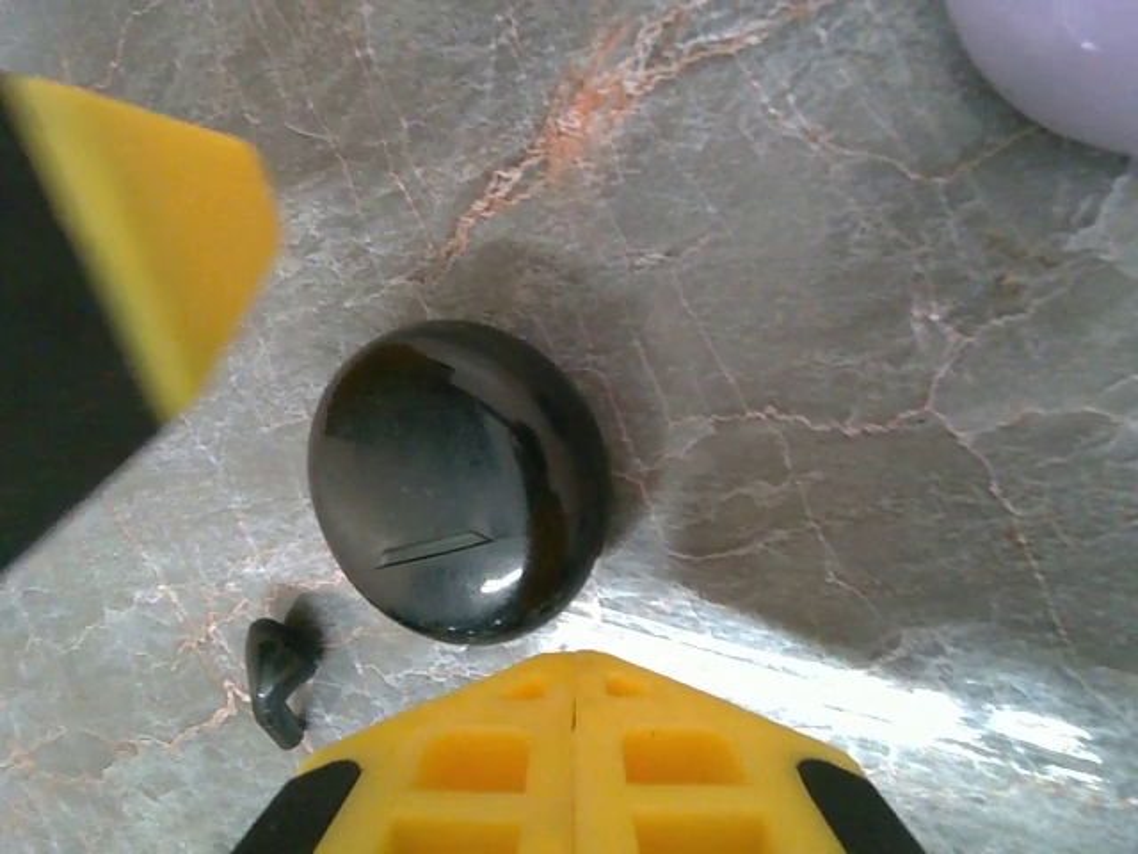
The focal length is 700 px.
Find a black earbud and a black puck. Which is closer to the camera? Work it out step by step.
Black earbud: pixel (276, 676), depth ≈ 14.0 cm
Black puck: pixel (459, 479), depth ≈ 9.5 cm
Compare the depths: 9.5 < 14.0
Closer to the camera: black puck
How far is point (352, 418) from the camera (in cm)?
10.0
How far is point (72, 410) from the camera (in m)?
0.067
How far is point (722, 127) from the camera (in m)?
0.088
